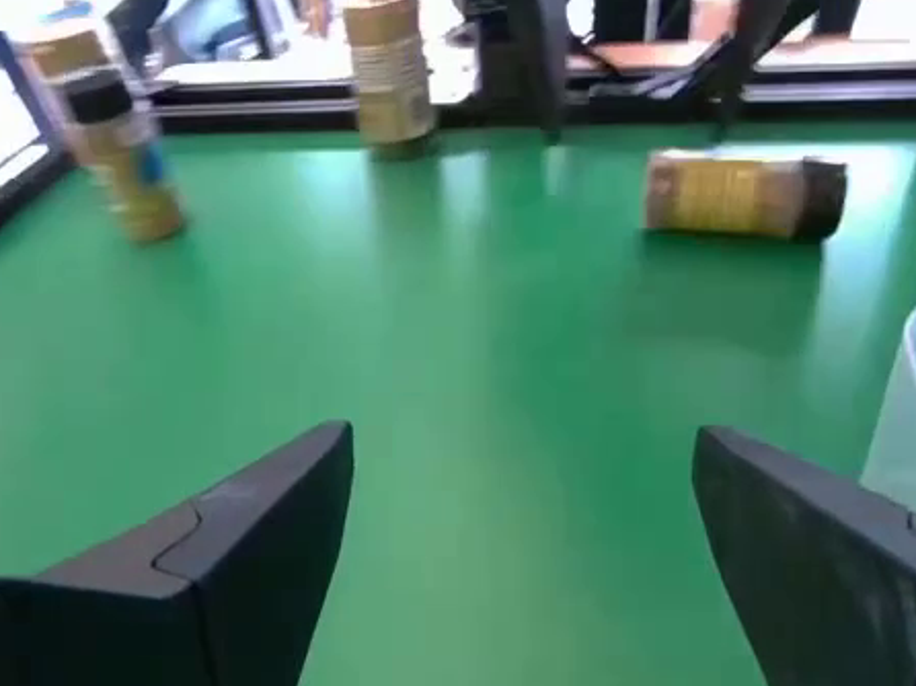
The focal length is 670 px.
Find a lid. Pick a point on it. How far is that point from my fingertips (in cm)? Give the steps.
Where the fingertips would meet: at (526, 457), depth ≈ 11.0 cm
Lid: at (824, 173), depth ≈ 34.7 cm
Forward = object depth - fingertip depth = 34.7 - 11.0 = 23.7 cm
Right of the fingertips ≈ 17.9 cm
Down from the fingertips ≈ -10.7 cm
Total distance = √(forward² + right² + down²) = √(23.7² + 17.9² + (-10.7)²) = 31.6 cm
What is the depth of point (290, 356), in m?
0.348
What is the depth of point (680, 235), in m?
0.392
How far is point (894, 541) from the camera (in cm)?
6.8
